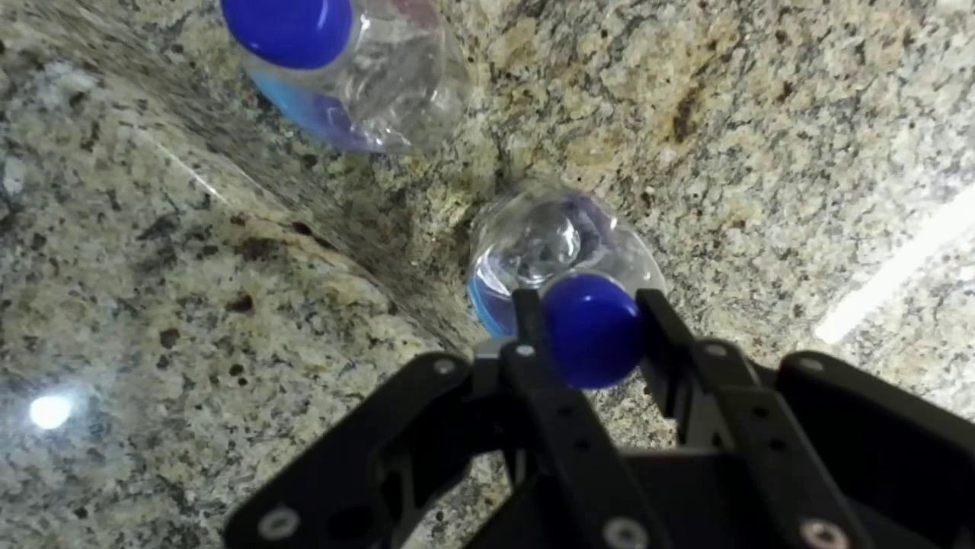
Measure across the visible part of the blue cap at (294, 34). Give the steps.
Actual span ~ 3.0 cm
Edges: (231, 34), (349, 34)
Span in the image = 349 - 231 = 118 px
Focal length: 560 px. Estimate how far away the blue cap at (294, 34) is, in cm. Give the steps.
Distance = focal length * actual span / span in the image = 560 * 3.0 / 118 = 14.2 cm
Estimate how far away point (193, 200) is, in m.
0.219
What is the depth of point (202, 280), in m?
0.225
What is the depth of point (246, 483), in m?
0.244
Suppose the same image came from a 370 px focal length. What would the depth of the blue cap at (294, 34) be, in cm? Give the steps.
Distance = focal length * actual span / span in the image = 370 * 3.0 / 118 = 9.4 cm
